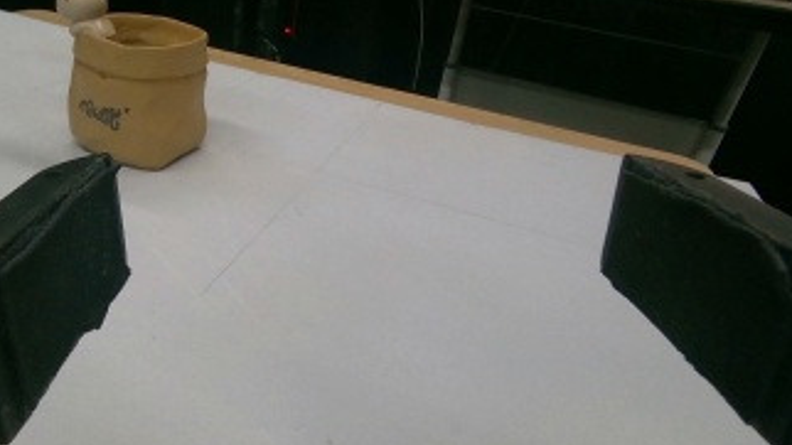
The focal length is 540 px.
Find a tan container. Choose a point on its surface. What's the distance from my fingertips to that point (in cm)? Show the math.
Where the fingertips would meet: pixel (360, 193), depth ≈ 11.2 cm
Tan container: pixel (141, 70), depth ≈ 29.4 cm
Forward = object depth - fingertip depth = 29.4 - 11.2 = 18.2 cm
Right of the fingertips ≈ -10.6 cm
Down from the fingertips ≈ -5.7 cm
Total distance = sqrt(forward^2 + right^2 + down^2) = sqrt(18.2^2 + (-10.6)^2 + (-5.7)^2) = 21.8 cm
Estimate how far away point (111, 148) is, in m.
0.319
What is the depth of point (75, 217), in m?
0.078
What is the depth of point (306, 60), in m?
2.063
